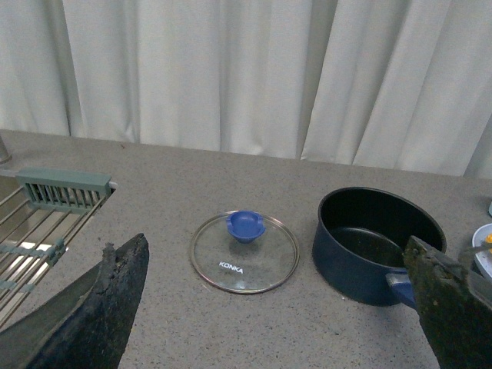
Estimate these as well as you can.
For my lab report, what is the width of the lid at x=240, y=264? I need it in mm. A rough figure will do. 167mm or so.
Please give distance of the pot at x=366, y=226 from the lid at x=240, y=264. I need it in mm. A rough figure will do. roughly 226mm
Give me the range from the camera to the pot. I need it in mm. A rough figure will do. The depth is 516mm.
